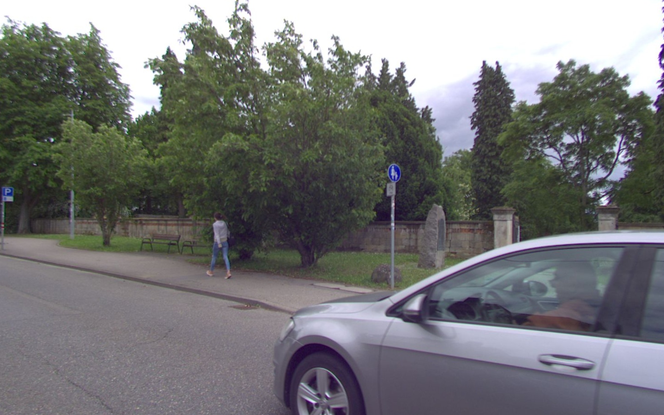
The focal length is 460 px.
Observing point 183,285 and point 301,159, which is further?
point 301,159

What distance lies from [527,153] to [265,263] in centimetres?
3380

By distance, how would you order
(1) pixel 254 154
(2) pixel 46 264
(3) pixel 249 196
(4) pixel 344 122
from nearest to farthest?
(1) pixel 254 154, (3) pixel 249 196, (4) pixel 344 122, (2) pixel 46 264

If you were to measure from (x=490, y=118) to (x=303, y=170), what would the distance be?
45.2m

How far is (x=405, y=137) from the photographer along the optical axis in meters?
18.9

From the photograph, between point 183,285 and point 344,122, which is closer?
point 183,285

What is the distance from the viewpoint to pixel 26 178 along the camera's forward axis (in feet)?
126

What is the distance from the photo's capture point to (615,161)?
40.5 m

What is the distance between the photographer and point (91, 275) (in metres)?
14.4

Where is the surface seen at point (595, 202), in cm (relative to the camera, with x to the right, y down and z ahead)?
(2216, -40, 3876)

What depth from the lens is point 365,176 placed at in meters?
13.7

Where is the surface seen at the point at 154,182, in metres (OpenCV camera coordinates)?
(-8.65, -1.18, 22.18)

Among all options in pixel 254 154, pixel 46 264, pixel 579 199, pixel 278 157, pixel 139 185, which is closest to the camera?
pixel 278 157

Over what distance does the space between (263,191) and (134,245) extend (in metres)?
21.1

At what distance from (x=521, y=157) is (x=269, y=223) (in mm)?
36270

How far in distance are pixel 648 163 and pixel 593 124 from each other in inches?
200

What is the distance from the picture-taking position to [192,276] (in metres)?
13.9

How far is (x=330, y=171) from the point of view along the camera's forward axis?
1168 cm

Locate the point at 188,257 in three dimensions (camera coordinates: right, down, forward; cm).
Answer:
(-642, 219, 2042)

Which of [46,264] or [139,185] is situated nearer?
[46,264]

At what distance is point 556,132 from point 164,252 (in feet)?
101

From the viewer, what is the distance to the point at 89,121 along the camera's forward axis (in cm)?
4140

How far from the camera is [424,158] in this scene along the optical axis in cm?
1903
